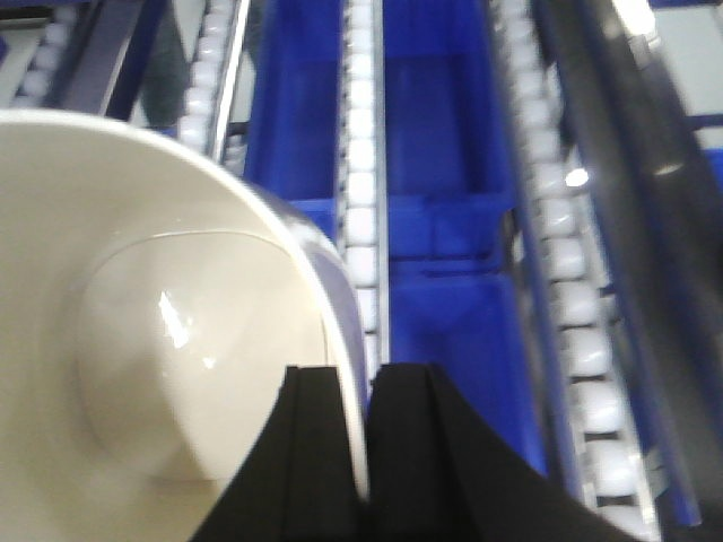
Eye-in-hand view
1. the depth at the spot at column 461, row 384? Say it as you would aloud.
thirty-three inches
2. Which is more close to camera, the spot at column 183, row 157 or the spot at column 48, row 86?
the spot at column 183, row 157
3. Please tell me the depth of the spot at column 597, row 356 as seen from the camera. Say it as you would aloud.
fourteen inches
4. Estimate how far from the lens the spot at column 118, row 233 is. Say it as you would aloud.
seven inches
